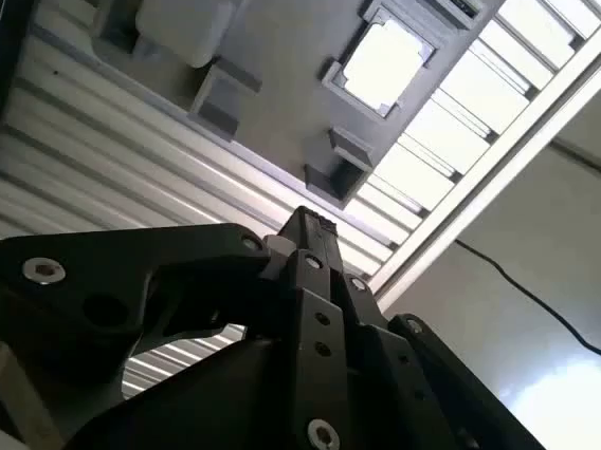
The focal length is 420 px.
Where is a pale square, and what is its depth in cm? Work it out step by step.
Pixel: (380, 62)
Edge pixels: (358, 43), (410, 80)
Size in the image = √((410 - 358)² + (80 - 43)²) = 64 px
Actual size ≈ 4.3 cm
Distance = focal length · actual size / size in the image = 420 · 4.3 / 64 = 28.2 cm
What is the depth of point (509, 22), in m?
0.284
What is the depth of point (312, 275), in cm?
11.1
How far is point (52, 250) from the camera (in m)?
0.074
